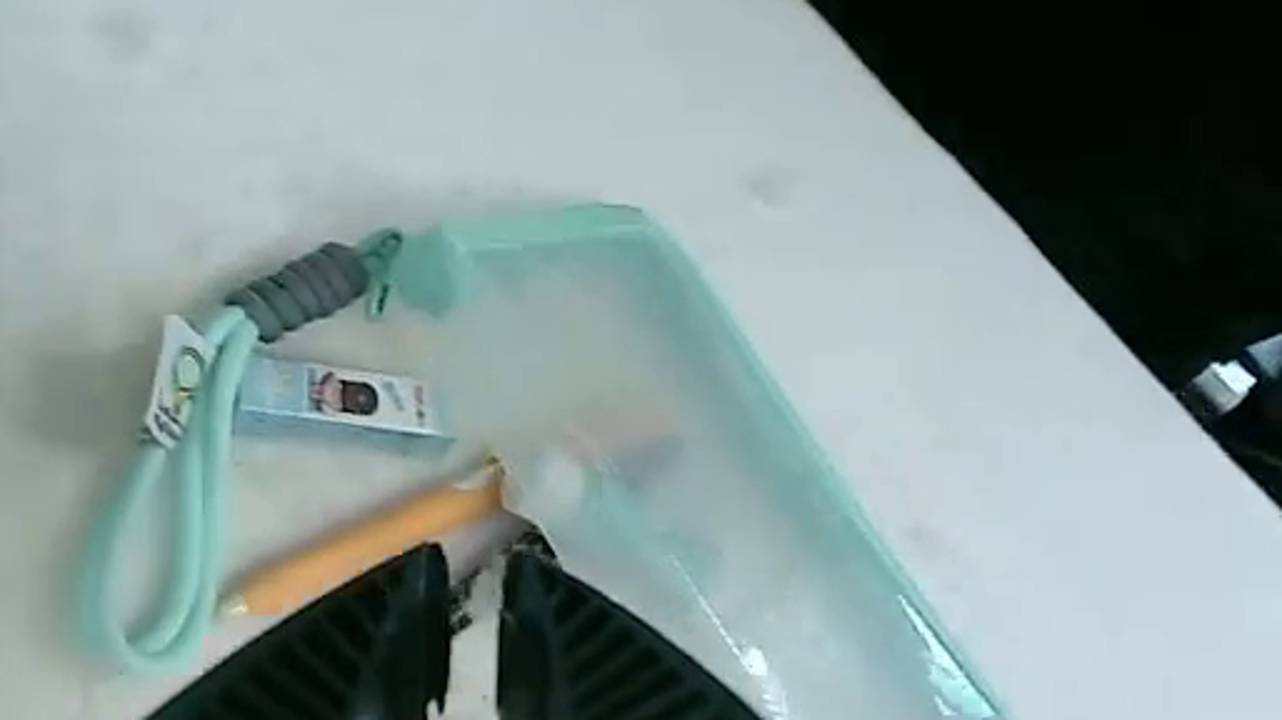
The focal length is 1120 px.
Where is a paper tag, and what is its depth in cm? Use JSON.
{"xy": [186, 351], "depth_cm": 27.6}
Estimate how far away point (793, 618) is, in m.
0.342
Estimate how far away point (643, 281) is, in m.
0.368
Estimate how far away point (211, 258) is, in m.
0.301
